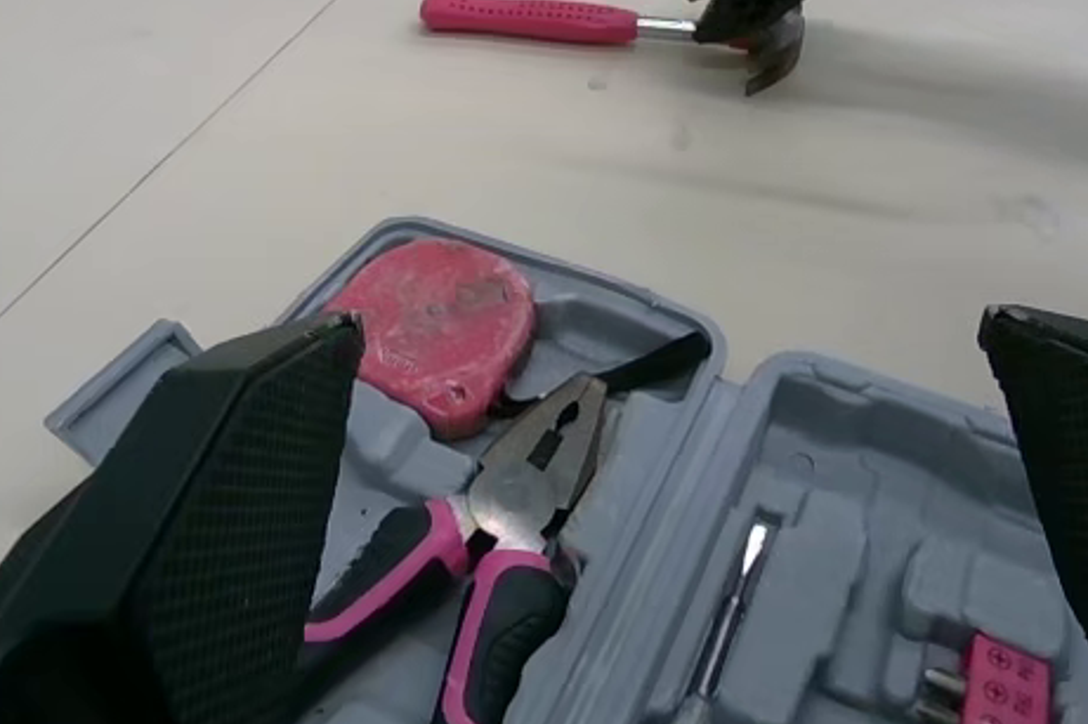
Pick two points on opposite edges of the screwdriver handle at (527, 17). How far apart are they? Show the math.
Real size: about 10.3 cm
Edges: (421, 8), (635, 27)
Size in the image = sqrt((635 - 421)^2 + (27 - 8)^2) = 215 px
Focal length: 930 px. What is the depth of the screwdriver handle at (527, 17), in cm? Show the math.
Distance = focal length * real size / size in the image = 930 * 10.3 / 215 = 44.6 cm
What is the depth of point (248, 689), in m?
0.07
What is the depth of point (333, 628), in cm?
20.2
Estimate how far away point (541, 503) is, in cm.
23.1
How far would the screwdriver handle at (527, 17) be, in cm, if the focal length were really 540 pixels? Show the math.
Distance = focal length * real size / size in the image = 540 * 10.3 / 215 = 25.9 cm
